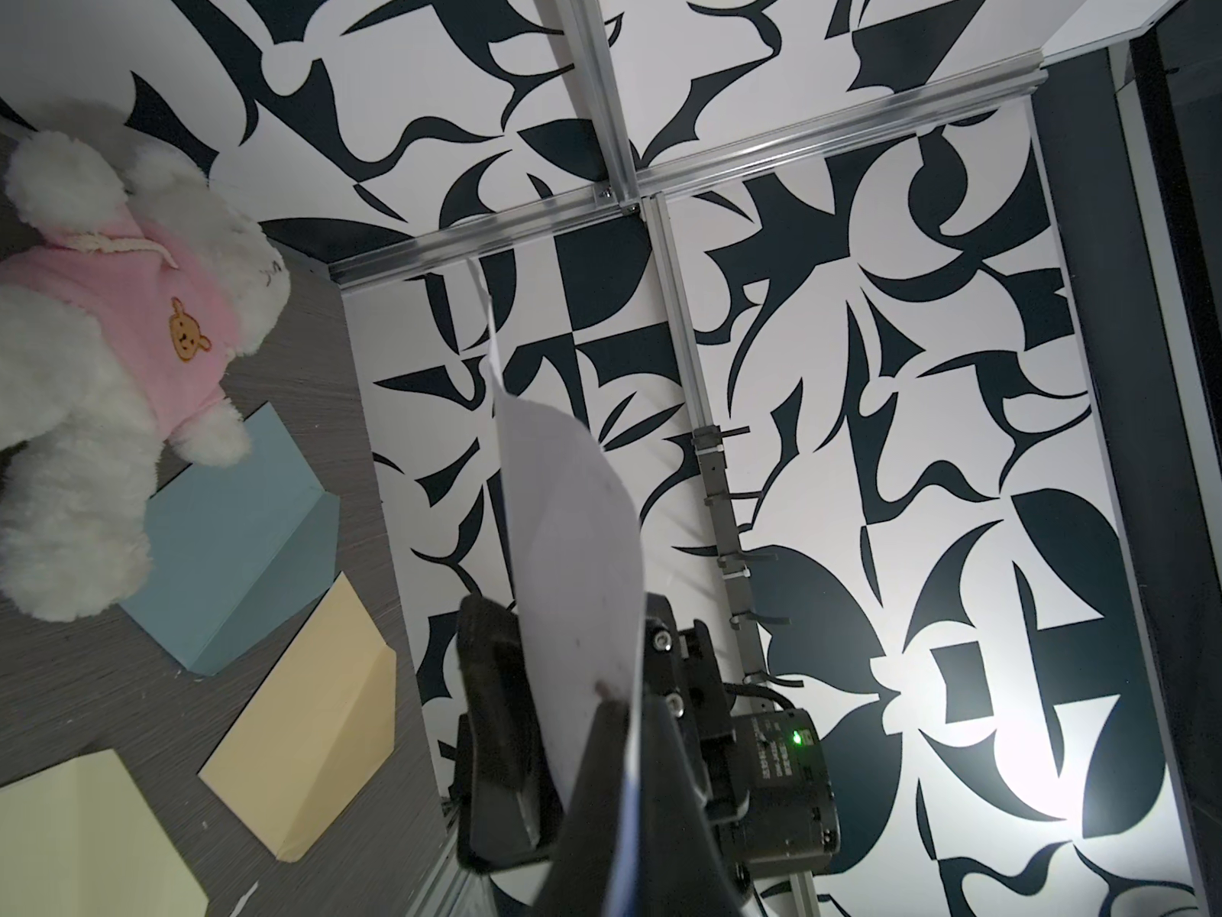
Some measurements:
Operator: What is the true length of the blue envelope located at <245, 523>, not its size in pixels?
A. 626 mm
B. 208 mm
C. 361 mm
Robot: B. 208 mm
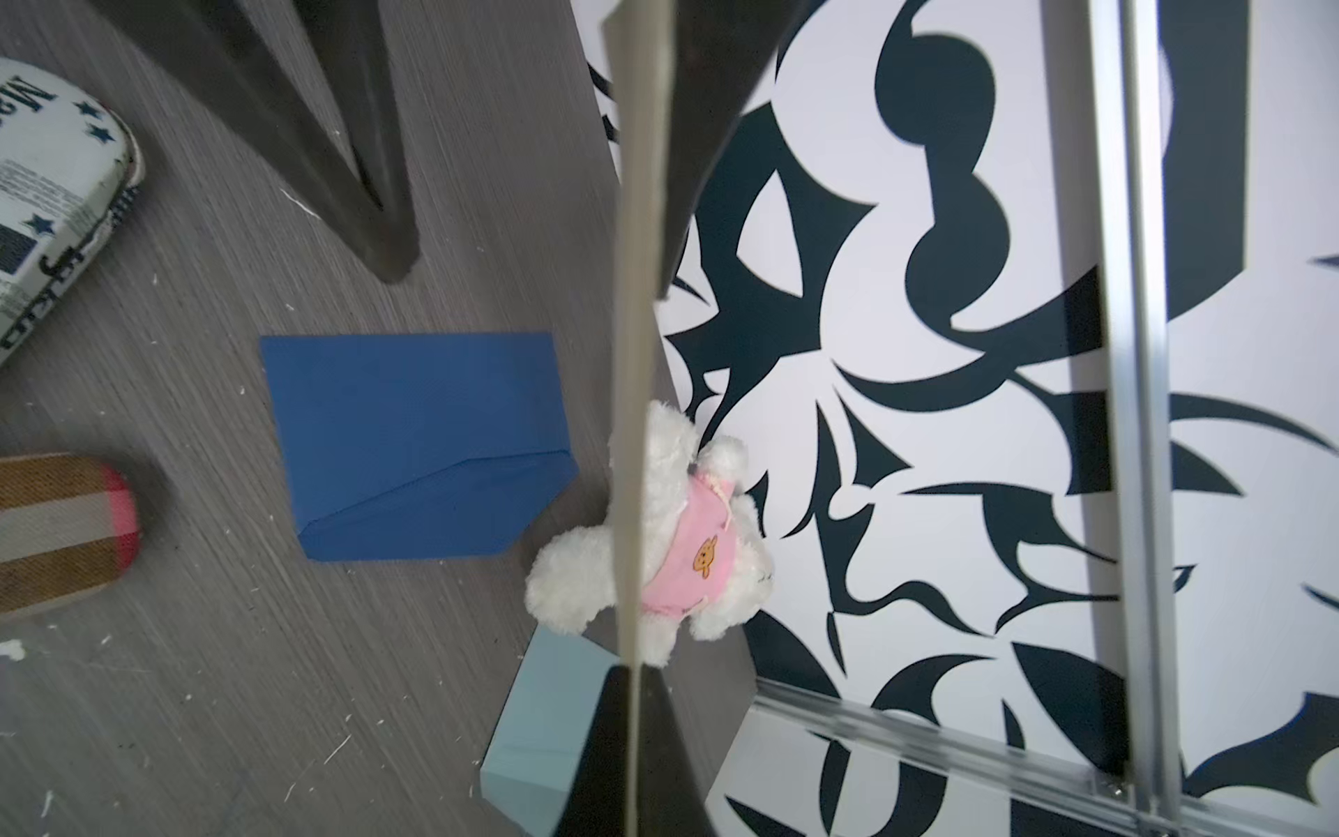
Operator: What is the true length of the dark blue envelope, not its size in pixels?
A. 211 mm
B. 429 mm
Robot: A. 211 mm
